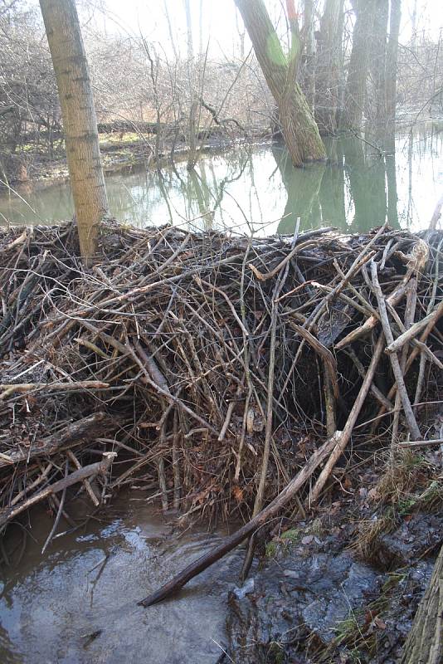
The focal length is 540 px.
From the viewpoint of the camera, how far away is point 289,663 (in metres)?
2.33

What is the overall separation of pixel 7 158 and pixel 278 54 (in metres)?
8.99

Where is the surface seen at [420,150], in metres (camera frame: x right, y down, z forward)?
(5.79, -5.28, 15.69)

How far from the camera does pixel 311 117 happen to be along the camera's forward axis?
13.9 m

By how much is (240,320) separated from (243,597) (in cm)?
183

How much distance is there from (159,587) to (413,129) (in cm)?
1927

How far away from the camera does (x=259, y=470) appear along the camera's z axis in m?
3.35

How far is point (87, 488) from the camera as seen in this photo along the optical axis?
11.3ft

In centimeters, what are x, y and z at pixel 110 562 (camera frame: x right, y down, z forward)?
(-67, 139, 324)

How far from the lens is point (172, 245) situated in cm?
480

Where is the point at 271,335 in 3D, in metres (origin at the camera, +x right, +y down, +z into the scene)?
(0.35, 0.03, 3.71)

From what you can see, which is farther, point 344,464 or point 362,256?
point 362,256

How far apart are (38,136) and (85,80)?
12.7 m

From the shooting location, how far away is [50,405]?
3.62 meters

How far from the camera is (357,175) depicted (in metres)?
14.2

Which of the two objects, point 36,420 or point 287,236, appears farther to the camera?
point 287,236

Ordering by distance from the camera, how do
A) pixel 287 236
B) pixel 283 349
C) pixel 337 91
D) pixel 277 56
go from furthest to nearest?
pixel 337 91, pixel 277 56, pixel 287 236, pixel 283 349

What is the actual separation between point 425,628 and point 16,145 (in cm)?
1765

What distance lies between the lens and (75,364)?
3912mm

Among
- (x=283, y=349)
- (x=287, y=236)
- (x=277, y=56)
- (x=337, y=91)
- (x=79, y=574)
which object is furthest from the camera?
(x=337, y=91)

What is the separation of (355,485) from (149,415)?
5.21 ft

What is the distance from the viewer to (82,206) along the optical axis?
5.46 metres

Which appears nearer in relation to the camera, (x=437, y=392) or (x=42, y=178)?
(x=437, y=392)
